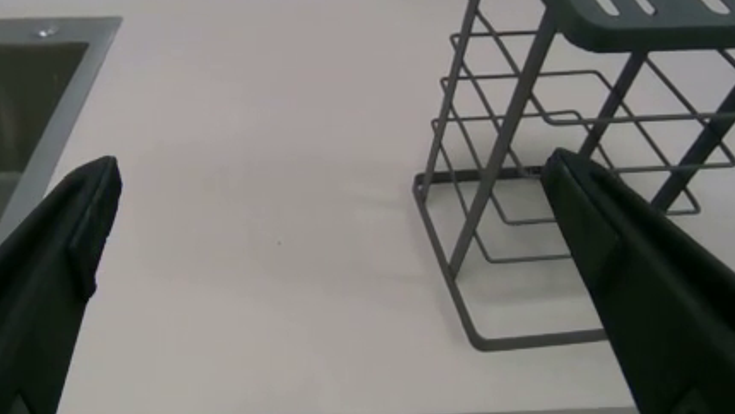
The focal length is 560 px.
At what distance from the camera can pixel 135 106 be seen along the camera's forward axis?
427 mm

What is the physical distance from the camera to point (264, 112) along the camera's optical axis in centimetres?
44.8

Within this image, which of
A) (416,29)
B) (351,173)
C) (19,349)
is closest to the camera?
(19,349)

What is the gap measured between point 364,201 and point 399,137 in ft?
0.263

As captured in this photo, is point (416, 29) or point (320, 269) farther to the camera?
point (416, 29)

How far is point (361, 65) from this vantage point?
515mm

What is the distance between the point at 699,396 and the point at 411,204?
1.060ft

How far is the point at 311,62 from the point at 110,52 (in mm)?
185

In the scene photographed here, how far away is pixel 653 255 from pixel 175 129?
38.1 cm

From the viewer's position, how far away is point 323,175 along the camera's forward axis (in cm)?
41.0

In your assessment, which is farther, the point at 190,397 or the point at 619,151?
the point at 619,151

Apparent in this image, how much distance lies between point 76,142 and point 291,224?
17.4cm

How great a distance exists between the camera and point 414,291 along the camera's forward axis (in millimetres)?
356

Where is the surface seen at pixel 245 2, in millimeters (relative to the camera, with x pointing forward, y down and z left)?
(571, -214, 129)

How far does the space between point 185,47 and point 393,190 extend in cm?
24.7

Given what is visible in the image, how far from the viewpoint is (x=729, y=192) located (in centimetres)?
39.4

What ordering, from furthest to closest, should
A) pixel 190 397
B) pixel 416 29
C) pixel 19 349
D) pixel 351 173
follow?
pixel 416 29
pixel 351 173
pixel 190 397
pixel 19 349

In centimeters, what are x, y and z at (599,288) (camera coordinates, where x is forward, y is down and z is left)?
(11.1, 1.5, -4.3)

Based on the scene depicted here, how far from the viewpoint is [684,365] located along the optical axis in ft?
0.288

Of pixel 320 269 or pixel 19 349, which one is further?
pixel 320 269

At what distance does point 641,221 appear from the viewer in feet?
0.348

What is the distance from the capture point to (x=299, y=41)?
523 mm

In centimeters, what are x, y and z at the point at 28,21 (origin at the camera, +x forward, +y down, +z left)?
(55.8, -20.2, 36.8)
